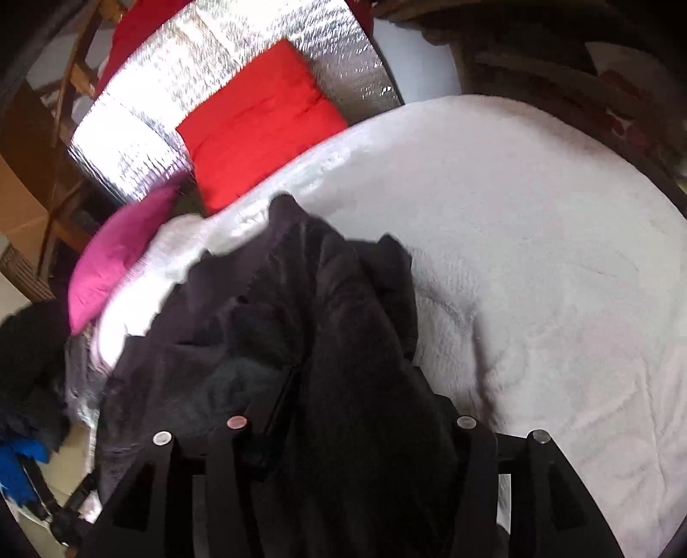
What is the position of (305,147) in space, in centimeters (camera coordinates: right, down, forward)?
(-8.9, -32.5, 48.3)

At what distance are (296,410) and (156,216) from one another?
2.293 ft

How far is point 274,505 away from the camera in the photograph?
0.075m

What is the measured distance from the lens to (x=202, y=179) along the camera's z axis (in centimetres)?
55.7

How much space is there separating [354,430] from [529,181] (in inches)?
9.24

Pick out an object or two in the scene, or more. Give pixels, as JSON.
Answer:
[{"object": "silver foil panel", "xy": [205, 86]}]

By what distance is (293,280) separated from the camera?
157 millimetres

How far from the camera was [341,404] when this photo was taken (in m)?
0.092

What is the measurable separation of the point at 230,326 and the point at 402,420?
0.375 feet

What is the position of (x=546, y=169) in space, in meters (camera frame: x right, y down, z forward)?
(0.184, -0.123, 0.170)

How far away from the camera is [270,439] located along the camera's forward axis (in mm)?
73

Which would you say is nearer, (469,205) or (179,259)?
(469,205)

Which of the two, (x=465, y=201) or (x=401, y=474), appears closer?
(x=401, y=474)

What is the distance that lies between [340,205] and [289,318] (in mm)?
163

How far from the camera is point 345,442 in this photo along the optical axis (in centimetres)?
8.2

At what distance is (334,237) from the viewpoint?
16.1cm

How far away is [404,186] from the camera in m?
0.233

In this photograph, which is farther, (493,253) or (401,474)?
(493,253)
